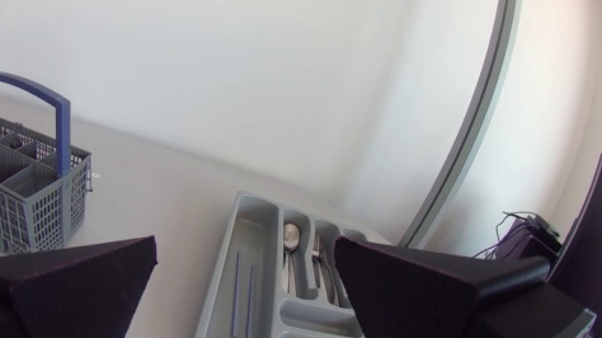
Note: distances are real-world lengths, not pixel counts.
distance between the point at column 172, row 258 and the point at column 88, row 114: 59.2 centimeters
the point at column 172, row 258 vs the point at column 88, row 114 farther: the point at column 88, row 114
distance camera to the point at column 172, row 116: 72.5 centimeters
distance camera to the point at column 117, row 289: 6.2 centimeters
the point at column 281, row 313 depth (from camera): 35.0 centimeters
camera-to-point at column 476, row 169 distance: 96.1 centimeters
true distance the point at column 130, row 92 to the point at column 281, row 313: 68.3 centimeters
